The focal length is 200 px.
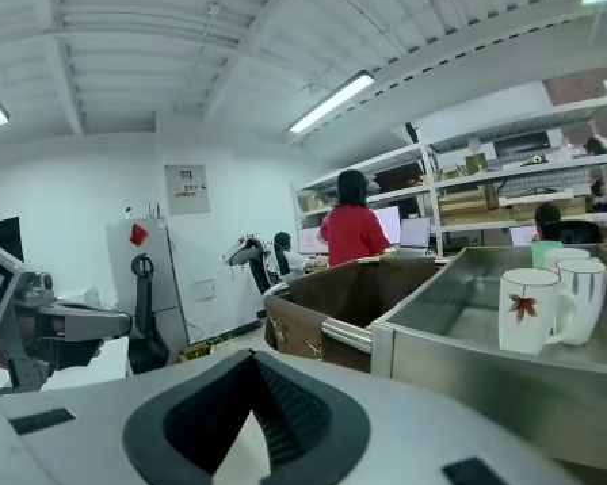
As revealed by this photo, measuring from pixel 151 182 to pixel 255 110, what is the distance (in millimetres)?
1636

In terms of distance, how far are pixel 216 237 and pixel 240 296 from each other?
0.767 meters

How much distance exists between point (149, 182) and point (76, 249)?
108.9 centimetres

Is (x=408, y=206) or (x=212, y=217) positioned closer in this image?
(x=212, y=217)

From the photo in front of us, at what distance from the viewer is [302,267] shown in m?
2.223

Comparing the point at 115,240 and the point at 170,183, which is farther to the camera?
the point at 170,183

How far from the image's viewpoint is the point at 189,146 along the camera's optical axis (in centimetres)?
197.4

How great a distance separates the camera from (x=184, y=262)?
188.6 cm

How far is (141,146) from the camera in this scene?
1758 millimetres

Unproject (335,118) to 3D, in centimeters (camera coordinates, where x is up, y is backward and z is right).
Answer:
(198.3, -309.4, 57.8)

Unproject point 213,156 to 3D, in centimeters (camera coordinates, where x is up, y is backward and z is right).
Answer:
(105.0, -218.1, -103.7)

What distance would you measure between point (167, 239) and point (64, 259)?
119.8 cm

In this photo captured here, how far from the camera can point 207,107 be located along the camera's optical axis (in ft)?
6.178

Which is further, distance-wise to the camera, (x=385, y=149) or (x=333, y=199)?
(x=385, y=149)

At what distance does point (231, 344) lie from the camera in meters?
2.058

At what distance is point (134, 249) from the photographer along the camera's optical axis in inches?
51.08

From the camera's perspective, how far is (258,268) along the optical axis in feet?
4.461
